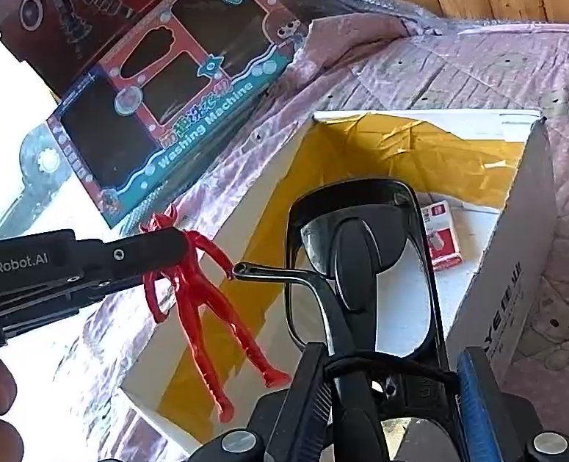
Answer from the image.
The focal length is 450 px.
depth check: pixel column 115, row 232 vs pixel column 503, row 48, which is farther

Depth comparison of pixel column 115, row 232 and pixel column 503, row 48: the farther is pixel column 115, row 232.

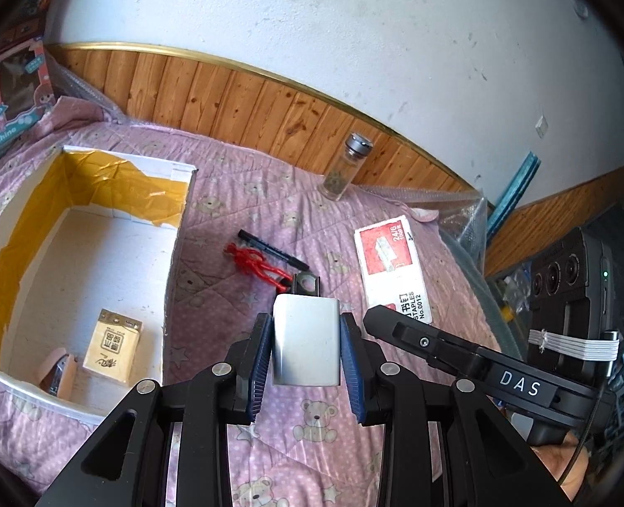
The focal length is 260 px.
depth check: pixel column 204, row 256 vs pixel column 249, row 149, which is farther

Depth comparison of pixel column 204, row 256 and pixel column 249, row 149: the farther is pixel column 249, row 149.

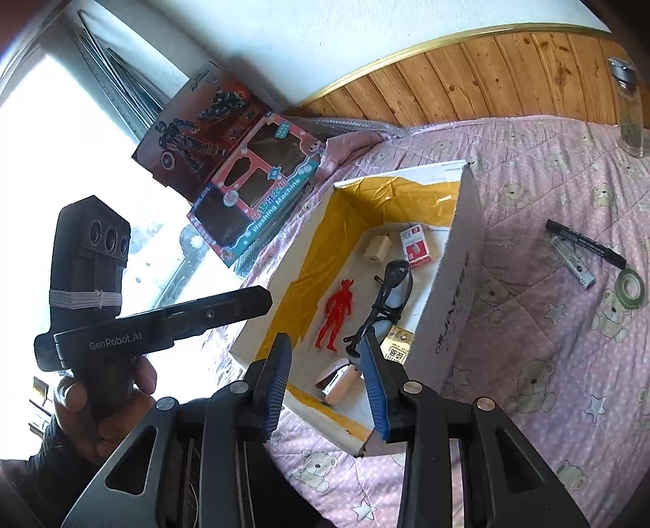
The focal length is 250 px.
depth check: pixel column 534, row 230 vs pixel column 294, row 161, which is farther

Depth comparison of pixel column 534, row 230 and pixel column 294, row 161: the farther is pixel column 294, row 161.

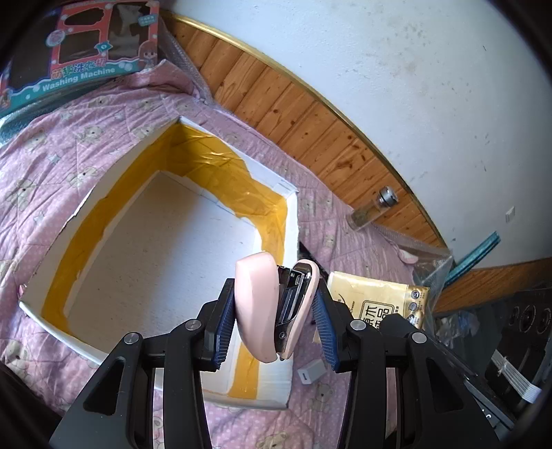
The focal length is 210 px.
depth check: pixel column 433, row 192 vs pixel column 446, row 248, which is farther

Depth comparison of pixel column 433, row 192 and pixel column 446, row 248: the farther is pixel column 446, row 248.

